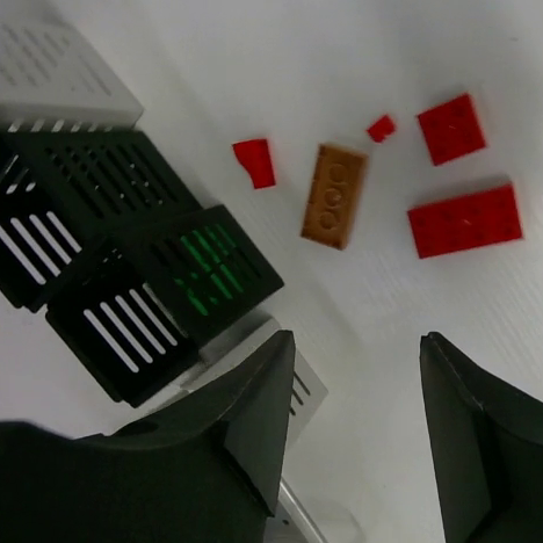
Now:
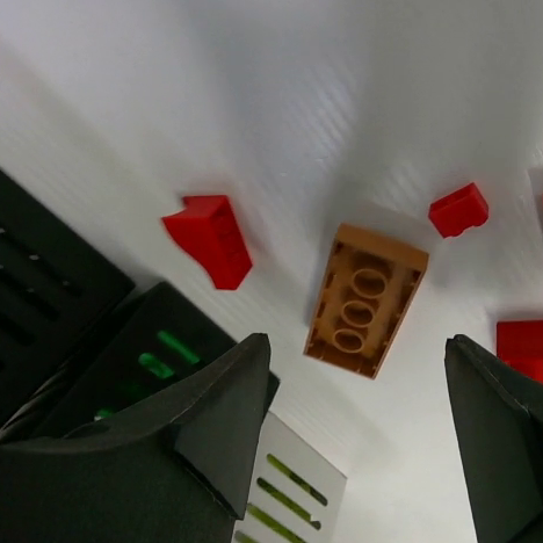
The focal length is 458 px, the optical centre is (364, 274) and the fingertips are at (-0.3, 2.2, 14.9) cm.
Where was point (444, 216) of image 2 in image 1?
[373, 130]
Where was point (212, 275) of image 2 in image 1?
[253, 179]
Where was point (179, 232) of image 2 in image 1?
[239, 152]
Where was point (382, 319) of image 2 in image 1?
[345, 203]
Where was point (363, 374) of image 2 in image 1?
[335, 247]
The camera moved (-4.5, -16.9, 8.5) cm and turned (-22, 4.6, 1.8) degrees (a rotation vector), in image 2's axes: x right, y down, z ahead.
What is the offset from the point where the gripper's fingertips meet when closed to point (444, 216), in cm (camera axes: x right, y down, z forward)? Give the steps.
In image 1: (373, 130)
Lens distortion: small
Without the rotation = (373, 130) rotated by (22, -4.6, -1.8) degrees = (325, -103)
Parallax in y = -103 - 216 = -319 px
Pixels from centre = -103 - 274 = -377 px
Depth = (focal length * move down - pixels from centre * move ahead) / parallax = (458 * (-16.9) - (-377) * 8.5) / (-319) = (-7740.2 - (-3204.5)) / (-319) = -4535.7 / (-319) = 14.2 cm
Right of the camera = (x - centre x) * depth / focal length = (444 - 364) * 14.2 / 458 = 2.5 cm
Down from the camera = (y - centre y) * depth / focal length = (216 - 274) * 14.2 / 458 = -1.8 cm
Offset = (right, down, depth) - fingertips = (2.5, -1.8, 14.2) - (-0.3, 2.2, 14.9) = (2.8, -4.0, -0.7) cm
Between the fingers? no
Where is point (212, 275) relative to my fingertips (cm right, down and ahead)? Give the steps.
In image 1: (253, 179)
Lens distortion: small
Without the rotation = (253, 179) rotated by (22, -4.6, -1.8) degrees = (182, -32)
Parallax in y = -32 - 275 = -307 px
Pixels from centre = -32 - 274 = -306 px
Depth = (focal length * move down - pixels from centre * move ahead) / parallax = (458 * (-16.9) - (-306) * 8.5) / (-307) = (-7740.2 - (-2601)) / (-307) = -5139.2 / (-307) = 16.7 cm
Right of the camera = (x - centre x) * depth / focal length = (212 - 364) * 16.7 / 458 = -5.5 cm
Down from the camera = (y - centre y) * depth / focal length = (275 - 274) * 16.7 / 458 = 0.0 cm
Offset = (right, down, depth) - fingertips = (-5.5, 0.0, 16.7) - (-0.3, 2.2, 14.9) = (-5.2, -2.2, 1.8) cm
Between the fingers? no
